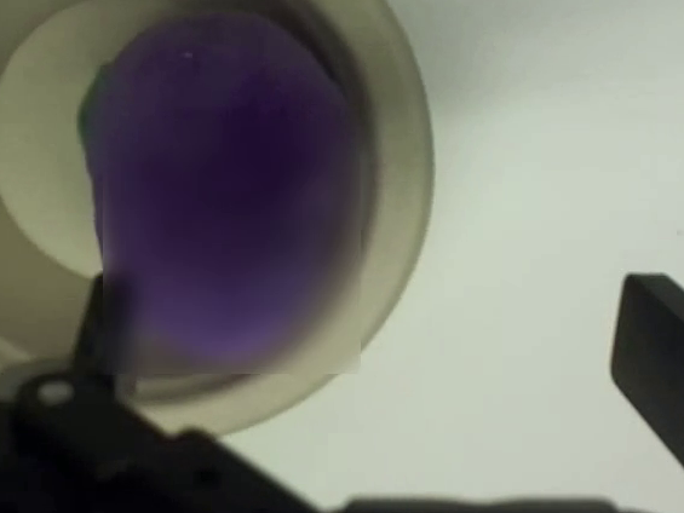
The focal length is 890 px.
Prompt: Tell me if the plushy at (224, 166) is farther away than point (287, 396).
Response: no

Prompt: Point (104, 361) is how far from the camera?
Response: 12.4 centimetres from the camera.

Prompt: From the camera, how far is point (98, 369)?
Response: It's roughly 12.3 centimetres from the lens.

